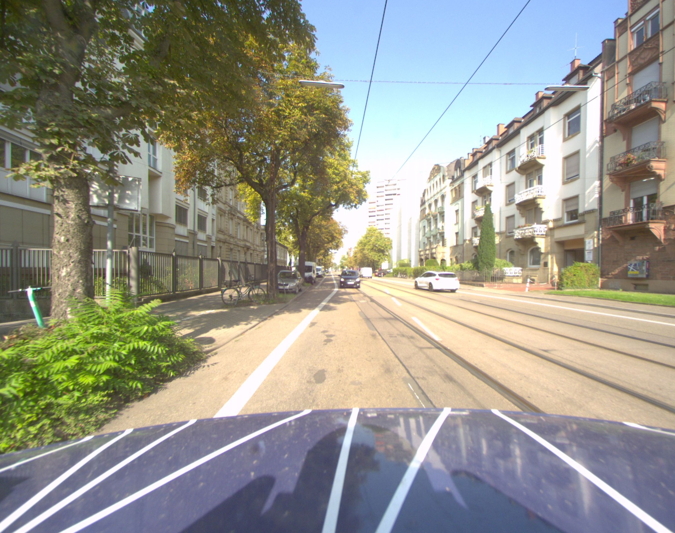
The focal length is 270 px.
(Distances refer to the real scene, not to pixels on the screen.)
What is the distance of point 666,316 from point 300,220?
2238 cm

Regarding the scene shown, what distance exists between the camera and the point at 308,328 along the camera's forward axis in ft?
25.4

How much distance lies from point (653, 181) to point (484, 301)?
13.7 m

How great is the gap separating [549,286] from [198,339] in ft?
85.5

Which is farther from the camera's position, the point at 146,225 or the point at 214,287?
the point at 146,225

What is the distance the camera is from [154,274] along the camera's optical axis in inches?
446

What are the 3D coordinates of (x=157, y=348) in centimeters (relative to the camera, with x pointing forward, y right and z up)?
(399, -253, -117)

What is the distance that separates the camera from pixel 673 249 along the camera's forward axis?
1390cm

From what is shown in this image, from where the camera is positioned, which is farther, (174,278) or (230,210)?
(230,210)

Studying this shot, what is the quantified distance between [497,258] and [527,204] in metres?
5.86

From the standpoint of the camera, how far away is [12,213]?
1199cm

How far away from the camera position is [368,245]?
75921 mm

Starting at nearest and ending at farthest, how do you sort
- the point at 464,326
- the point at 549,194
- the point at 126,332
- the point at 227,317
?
1. the point at 126,332
2. the point at 464,326
3. the point at 227,317
4. the point at 549,194

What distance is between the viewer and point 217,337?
694cm

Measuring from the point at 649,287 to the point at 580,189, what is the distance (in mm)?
8666

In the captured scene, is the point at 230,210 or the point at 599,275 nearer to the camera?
the point at 599,275

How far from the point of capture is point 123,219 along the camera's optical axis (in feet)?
17.6

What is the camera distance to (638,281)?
15.5 meters

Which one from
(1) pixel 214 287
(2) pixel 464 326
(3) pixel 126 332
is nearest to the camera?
(3) pixel 126 332

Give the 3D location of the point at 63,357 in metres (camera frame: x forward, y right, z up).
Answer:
(3.09, -2.91, -0.98)

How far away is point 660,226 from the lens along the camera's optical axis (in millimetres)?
14400

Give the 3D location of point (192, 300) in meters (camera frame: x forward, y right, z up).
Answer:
(12.70, -6.52, -1.57)

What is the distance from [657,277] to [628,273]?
1319mm
